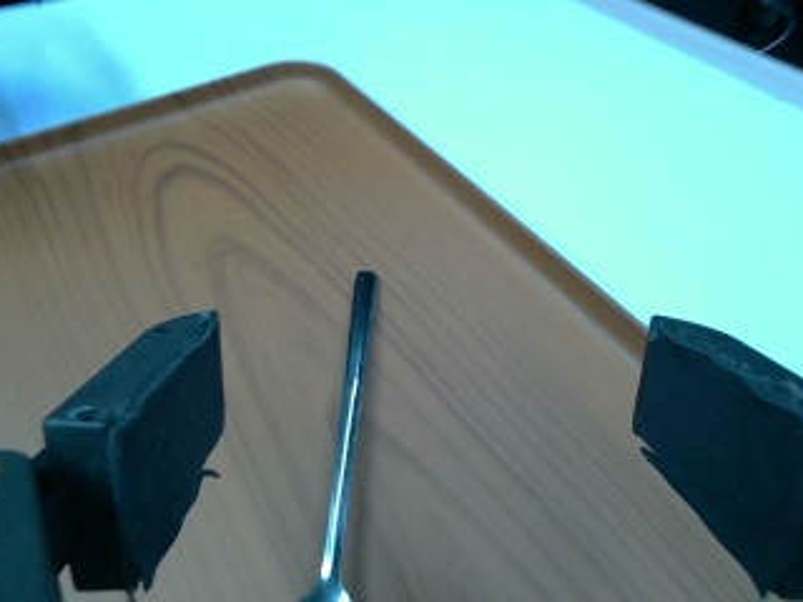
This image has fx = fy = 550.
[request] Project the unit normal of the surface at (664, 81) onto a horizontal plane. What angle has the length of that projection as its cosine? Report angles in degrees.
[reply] 90
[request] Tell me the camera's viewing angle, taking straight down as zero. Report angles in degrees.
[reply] 40
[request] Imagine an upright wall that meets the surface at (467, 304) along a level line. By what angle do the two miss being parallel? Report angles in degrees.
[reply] 89
